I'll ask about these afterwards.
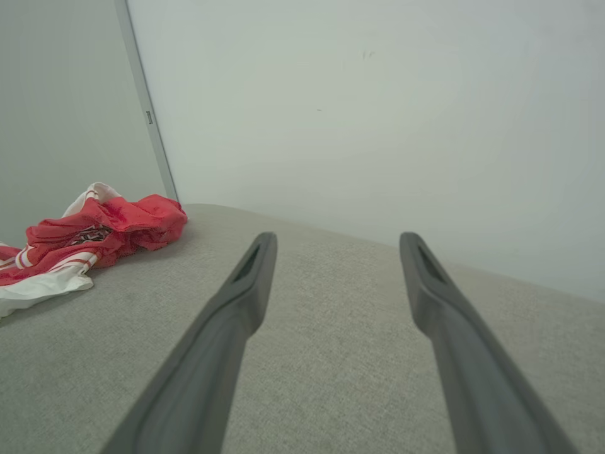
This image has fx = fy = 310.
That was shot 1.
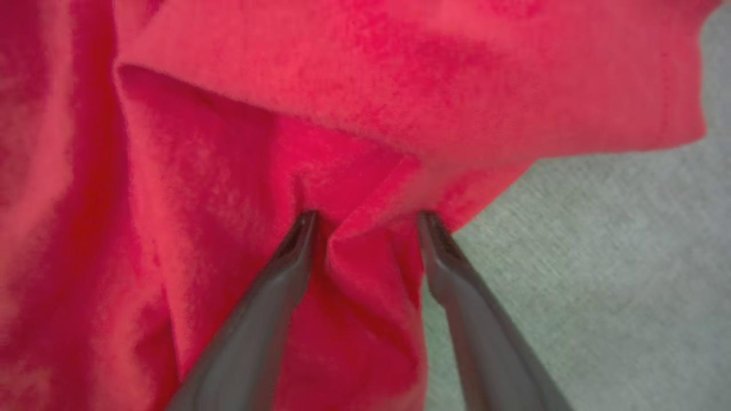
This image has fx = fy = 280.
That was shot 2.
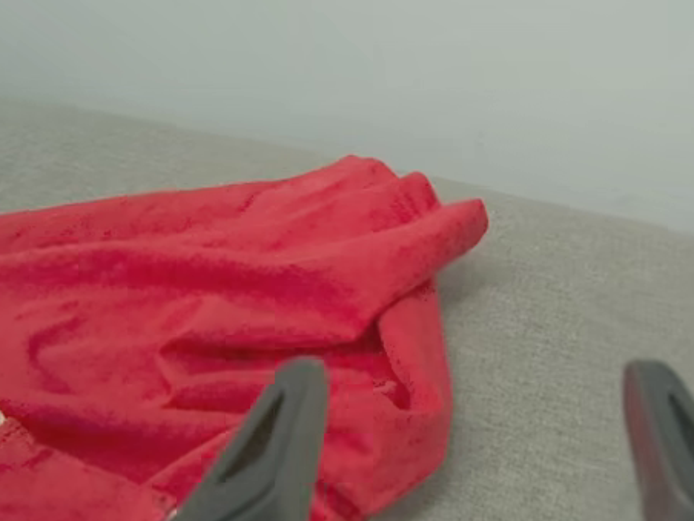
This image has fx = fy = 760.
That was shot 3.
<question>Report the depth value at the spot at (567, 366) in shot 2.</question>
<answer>4 inches</answer>
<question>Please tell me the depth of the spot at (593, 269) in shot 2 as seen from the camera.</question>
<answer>3 inches</answer>
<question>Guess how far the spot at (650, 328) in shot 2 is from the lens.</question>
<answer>4 inches</answer>
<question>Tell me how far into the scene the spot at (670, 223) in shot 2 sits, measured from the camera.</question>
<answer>3 inches</answer>
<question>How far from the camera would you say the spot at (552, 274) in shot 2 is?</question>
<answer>3 inches</answer>
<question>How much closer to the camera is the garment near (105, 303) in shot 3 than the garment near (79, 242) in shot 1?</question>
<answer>3 inches</answer>
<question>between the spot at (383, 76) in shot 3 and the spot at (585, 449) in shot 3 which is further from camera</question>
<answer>The spot at (383, 76) in shot 3</answer>
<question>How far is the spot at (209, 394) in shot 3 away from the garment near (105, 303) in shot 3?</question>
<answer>3 inches</answer>
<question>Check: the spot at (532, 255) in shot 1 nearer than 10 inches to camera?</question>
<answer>Nope</answer>
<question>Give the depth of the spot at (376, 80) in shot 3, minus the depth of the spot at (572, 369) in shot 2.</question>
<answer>22 inches</answer>
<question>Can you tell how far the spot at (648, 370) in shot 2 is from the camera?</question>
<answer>4 inches</answer>
